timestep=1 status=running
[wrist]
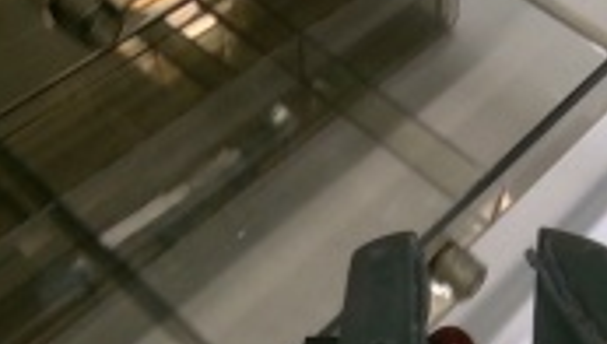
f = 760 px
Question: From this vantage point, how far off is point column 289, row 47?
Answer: about 19.8 cm

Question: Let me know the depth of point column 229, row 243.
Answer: about 22.5 cm

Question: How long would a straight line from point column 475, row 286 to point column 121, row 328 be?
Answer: about 10.2 cm

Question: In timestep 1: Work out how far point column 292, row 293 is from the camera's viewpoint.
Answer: about 21.3 cm

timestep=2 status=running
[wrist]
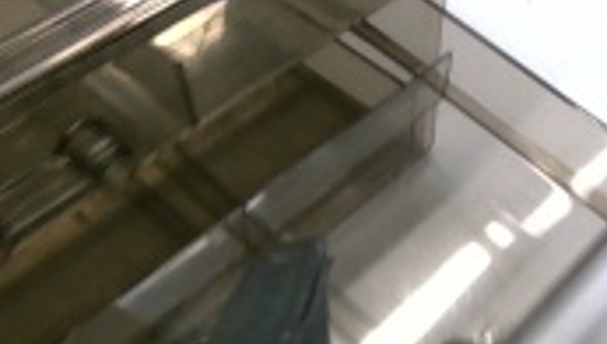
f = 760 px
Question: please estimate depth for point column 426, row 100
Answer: about 21.2 cm

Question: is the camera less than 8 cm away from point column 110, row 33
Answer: no

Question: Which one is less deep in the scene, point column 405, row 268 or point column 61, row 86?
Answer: point column 61, row 86

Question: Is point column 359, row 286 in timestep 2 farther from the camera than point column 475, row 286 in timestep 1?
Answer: yes

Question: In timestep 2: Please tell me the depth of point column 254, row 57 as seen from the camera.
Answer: about 16.7 cm

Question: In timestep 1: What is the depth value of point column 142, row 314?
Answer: about 21.3 cm

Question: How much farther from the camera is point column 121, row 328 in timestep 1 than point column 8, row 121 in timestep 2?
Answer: 7.8 cm

